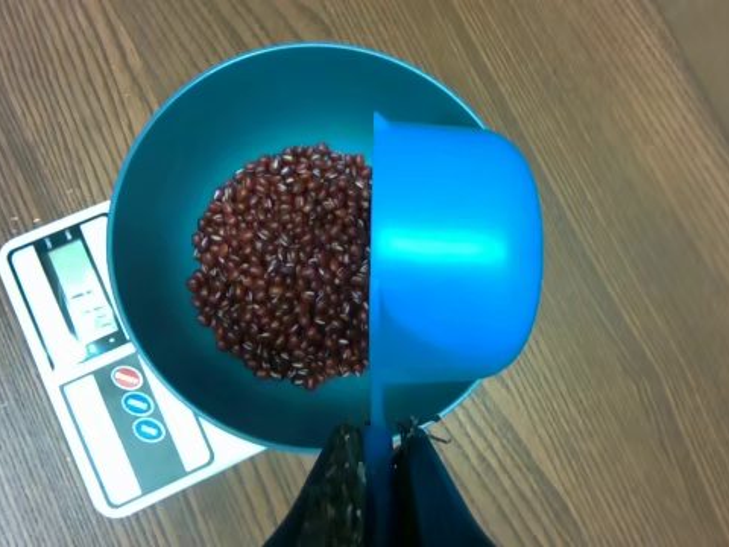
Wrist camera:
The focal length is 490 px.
Question: Which sits closer to the camera, point (137, 70) or point (549, 43), in this frame?
A) point (137, 70)
B) point (549, 43)
Answer: A

Question: How far does the camera sit from point (293, 73)?
A) 219 millimeters
B) 49 millimeters
C) 24 millimeters
D) 104 millimeters
Answer: A

Question: is point (170, 161) more distant from the lens than point (271, 173)
A) No
B) Yes
Answer: A

Question: Seen from the camera, which is farther off, point (50, 160) or point (524, 110)?
A) point (524, 110)
B) point (50, 160)
Answer: A

Question: How distant is point (549, 43) from point (293, 73)?
A) 224 millimeters
B) 347 millimeters
Answer: A

